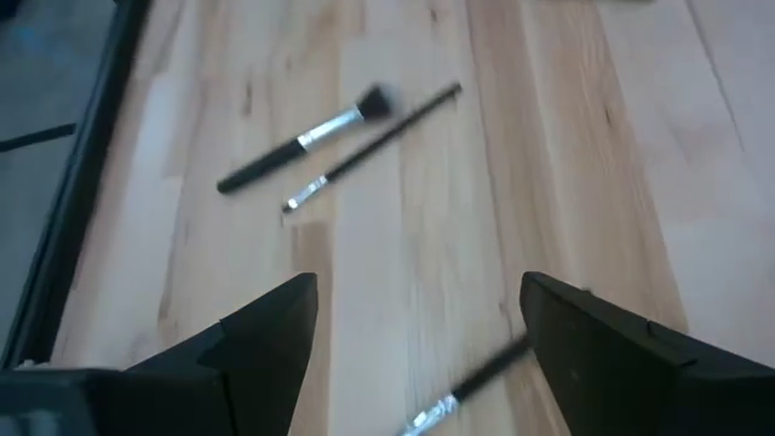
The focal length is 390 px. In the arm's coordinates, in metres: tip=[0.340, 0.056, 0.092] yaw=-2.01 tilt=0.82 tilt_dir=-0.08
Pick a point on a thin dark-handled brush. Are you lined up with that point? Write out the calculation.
Thin dark-handled brush: pixel (340, 170)
Spot straight below the gripper: (484, 335)
Offset right in the picture ≈ -0.081 m
Offset up in the picture ≈ 0.107 m
Picture right, in the arm's axes = (cos(yaw), sin(yaw)) = (cos(-2.01), sin(-2.01)) = (-0.425, -0.905)
Picture up, in the arm's axes = (-sin(yaw), cos(yaw)) = (0.905, -0.425)
Move = offset right * picture right + offset up * picture up = -0.081 * (-0.425, -0.905) + 0.107 * (0.905, -0.425) = (0.131, 0.028) m
Target = tip + move = (0.340, 0.056) + (0.131, 0.028) = (0.471, 0.084) m
Length of the move = sqrt(0.131^2 + 0.028^2) = 0.134 m
Lined up (within 0.02 m)? 0.134 >= 0.02, so no
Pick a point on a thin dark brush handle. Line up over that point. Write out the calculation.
Thin dark brush handle: pixel (286, 153)
Spot straight below the gripper: (484, 335)
Offset right in the picture ≈ -0.119 m
Offset up in the picture ≈ 0.124 m
Picture right, in the arm's axes = (cos(yaw), sin(yaw)) = (cos(-2.01), sin(-2.01)) = (-0.425, -0.905)
Picture up, in the arm's axes = (-sin(yaw), cos(yaw)) = (0.905, -0.425)
Move = offset right * picture right + offset up * picture up = -0.119 * (-0.425, -0.905) + 0.124 * (0.905, -0.425) = (0.163, 0.055) m
Target = tip + move = (0.340, 0.056) + (0.163, 0.055) = (0.503, 0.111) m
Length of the move = sqrt(0.163^2 + 0.055^2) = 0.172 m
Lined up before moving (within 0.02 m)? 0.172 >= 0.02, so no
